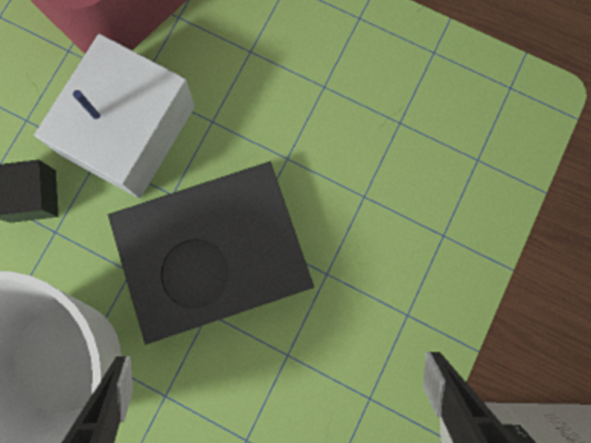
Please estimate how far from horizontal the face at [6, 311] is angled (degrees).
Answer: Around 82°
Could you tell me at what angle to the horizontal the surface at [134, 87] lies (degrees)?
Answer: Around 0°
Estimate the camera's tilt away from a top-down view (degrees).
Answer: Around 8°
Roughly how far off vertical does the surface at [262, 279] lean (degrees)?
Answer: Around 90°
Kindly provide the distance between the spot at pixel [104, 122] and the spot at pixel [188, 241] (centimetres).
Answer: Around 8 cm
